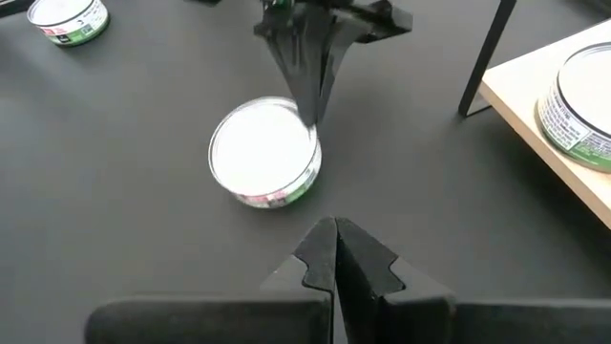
Query: Can you tell how far the spot at 574,166 is from the camera?
(A) 0.543 meters (B) 0.332 meters (C) 0.203 meters (D) 0.124 meters
Result: (C) 0.203 meters
Query: Find the depth of the spot at 517,115.
(A) 0.412 meters (B) 0.070 meters (C) 0.126 meters (D) 0.228 meters
Result: (D) 0.228 meters
Query: I'd like to know the distance between the spot at 473,156 and the spot at 574,166.
(A) 0.073 meters (B) 0.214 meters (C) 0.042 meters (D) 0.125 meters
Result: (A) 0.073 meters
Query: If I'm looking through this camera, how far away is the spot at 297,42?
(A) 0.352 meters (B) 0.215 meters
Result: (B) 0.215 meters
Query: Report the point-to-point distance between the spot at 31,302 and the spot at 517,115.
(A) 0.663 meters (B) 1.078 meters (C) 0.407 meters (D) 1.754 meters
Result: (C) 0.407 meters
Query: Say how far the spot at 441,184 is from the spot at 297,42.
(A) 0.104 meters (B) 0.162 meters
Result: (B) 0.162 meters
Query: What's the distance to the spot at 277,242 from the camera position?
(A) 0.249 meters (B) 0.083 meters (C) 0.433 meters (D) 0.144 meters
Result: (A) 0.249 meters
